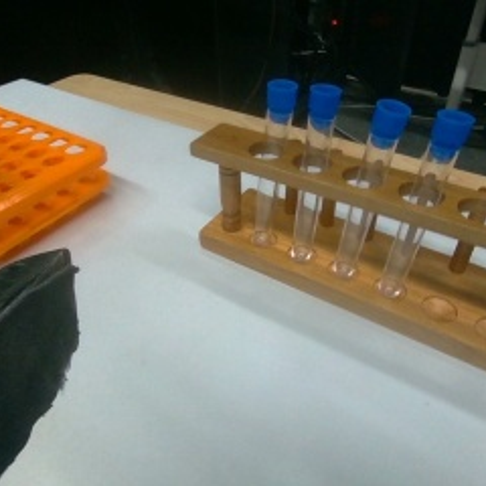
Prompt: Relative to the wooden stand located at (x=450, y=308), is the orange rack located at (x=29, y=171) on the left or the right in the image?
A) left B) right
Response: A) left

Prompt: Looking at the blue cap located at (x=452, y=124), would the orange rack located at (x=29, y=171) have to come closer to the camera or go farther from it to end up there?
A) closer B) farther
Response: A) closer

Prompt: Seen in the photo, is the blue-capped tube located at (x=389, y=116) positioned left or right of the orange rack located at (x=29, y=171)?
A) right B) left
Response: A) right

